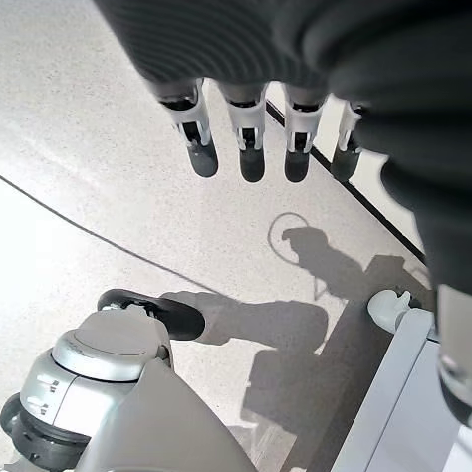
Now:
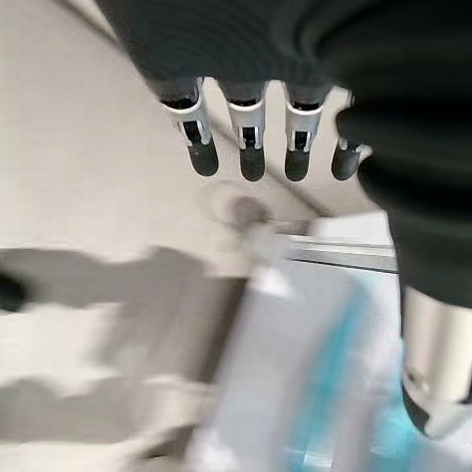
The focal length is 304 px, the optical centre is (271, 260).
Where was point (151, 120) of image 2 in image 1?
[295, 193]
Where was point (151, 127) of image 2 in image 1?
[294, 199]
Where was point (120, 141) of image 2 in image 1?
[269, 211]
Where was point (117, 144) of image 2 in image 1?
[265, 214]
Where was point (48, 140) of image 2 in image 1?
[216, 210]
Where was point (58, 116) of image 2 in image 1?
[226, 190]
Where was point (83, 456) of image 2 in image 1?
out of view
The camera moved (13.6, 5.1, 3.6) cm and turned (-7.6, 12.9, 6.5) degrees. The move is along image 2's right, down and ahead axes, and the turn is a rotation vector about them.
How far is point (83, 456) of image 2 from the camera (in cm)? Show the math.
Same point in image 1: out of view, so can't triangulate
Estimated depth ~ 64.4 cm
